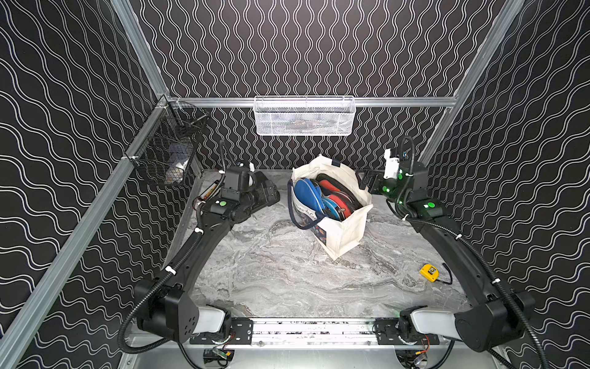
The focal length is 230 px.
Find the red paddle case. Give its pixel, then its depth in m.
(345, 199), 0.883 m
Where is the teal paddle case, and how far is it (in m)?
(331, 211), 0.848 m
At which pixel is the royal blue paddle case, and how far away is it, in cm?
(306, 189), 85.9 cm
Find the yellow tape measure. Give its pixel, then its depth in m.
(427, 272), 0.853 m
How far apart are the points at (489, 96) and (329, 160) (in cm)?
59.3
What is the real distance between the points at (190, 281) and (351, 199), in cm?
63.7
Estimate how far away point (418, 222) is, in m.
0.538
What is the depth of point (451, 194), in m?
0.990
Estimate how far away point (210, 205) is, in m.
0.555
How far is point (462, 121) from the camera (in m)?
0.935
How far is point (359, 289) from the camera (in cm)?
85.2
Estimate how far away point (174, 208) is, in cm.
103.4
